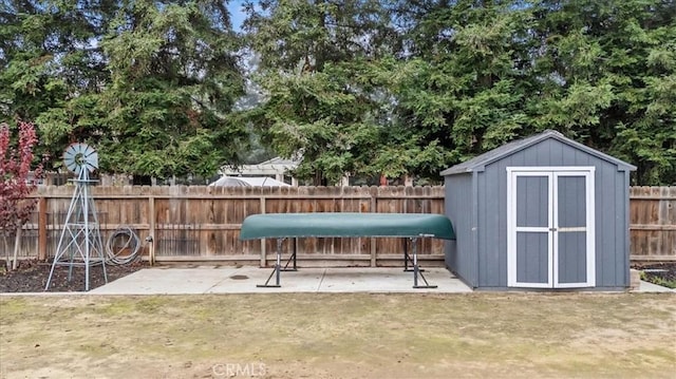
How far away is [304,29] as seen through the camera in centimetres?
995

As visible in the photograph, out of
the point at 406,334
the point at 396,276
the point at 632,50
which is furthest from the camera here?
the point at 632,50

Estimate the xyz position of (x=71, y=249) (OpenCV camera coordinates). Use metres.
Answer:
(-4.59, 1.04, 8.34)

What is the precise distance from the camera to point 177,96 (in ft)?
32.8

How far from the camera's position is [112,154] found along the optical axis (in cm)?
995

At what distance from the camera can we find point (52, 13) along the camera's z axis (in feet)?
32.7

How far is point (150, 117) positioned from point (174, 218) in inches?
85.2

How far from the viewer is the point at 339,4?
10414 mm

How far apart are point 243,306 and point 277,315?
2.03 feet

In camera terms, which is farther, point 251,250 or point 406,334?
point 251,250

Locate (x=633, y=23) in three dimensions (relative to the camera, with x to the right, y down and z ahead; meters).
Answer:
(5.72, -3.21, 9.40)

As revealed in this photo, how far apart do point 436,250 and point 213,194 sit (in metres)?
4.33

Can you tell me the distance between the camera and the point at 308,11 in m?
9.99

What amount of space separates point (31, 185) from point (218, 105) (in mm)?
4023

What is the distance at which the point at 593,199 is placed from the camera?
6781mm

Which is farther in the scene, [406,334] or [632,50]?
[632,50]

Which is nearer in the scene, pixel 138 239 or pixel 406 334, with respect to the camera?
pixel 406 334

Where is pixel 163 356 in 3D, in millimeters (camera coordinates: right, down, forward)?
(-1516, 1447, 4207)

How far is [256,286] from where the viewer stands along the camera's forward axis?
7266 mm

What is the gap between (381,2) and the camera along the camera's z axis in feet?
35.0

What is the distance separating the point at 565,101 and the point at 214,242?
7.19 m

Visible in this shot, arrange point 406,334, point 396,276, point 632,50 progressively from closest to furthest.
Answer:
point 406,334
point 396,276
point 632,50

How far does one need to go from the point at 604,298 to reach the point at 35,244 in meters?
9.60
